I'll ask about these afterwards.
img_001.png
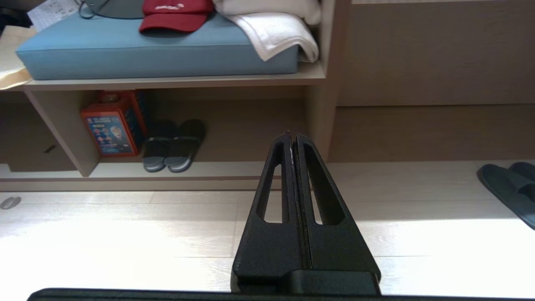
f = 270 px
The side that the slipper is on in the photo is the left.
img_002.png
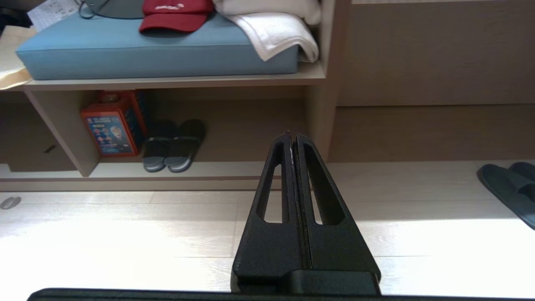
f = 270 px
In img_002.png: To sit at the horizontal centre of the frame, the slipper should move right.
